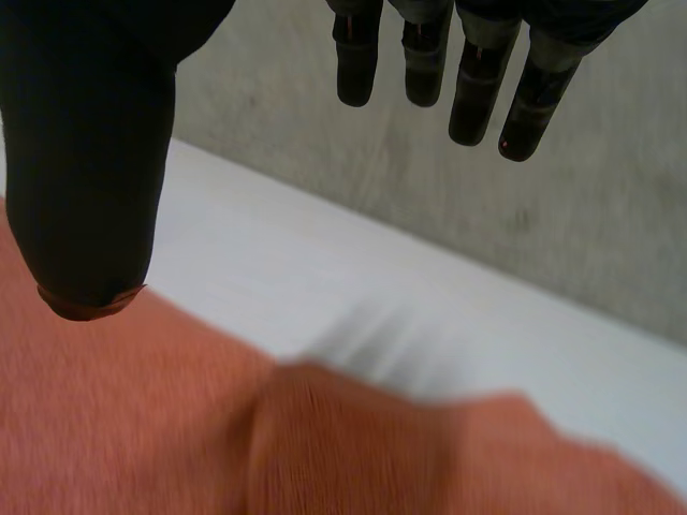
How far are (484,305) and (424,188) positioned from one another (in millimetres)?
196

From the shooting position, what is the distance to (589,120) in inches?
17.97

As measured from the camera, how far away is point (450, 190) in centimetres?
53.9

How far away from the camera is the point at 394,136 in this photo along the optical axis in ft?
1.821

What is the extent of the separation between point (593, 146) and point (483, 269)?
0.182 m

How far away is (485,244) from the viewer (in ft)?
1.757

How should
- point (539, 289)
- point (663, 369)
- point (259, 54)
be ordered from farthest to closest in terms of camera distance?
1. point (259, 54)
2. point (539, 289)
3. point (663, 369)

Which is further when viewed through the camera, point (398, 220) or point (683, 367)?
point (398, 220)

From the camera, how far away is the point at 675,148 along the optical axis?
430 mm

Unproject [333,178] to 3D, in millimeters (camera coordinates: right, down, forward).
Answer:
(-9, -108, 608)

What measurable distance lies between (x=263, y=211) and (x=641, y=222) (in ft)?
1.370

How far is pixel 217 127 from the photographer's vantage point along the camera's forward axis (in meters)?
0.676

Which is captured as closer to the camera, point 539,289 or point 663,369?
point 663,369

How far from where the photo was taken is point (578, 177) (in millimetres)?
474

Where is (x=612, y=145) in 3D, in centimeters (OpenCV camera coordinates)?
(29.5, -11.8, 45.3)

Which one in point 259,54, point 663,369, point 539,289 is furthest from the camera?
point 259,54

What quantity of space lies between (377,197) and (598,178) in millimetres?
264

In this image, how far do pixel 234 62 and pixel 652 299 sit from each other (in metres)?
0.634

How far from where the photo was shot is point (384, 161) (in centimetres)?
56.9

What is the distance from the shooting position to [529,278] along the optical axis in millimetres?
522

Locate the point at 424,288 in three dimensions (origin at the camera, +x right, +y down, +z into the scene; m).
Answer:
(0.083, 0.033, 0.414)

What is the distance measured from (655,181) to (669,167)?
0.018 m

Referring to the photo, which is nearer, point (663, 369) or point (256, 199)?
point (663, 369)
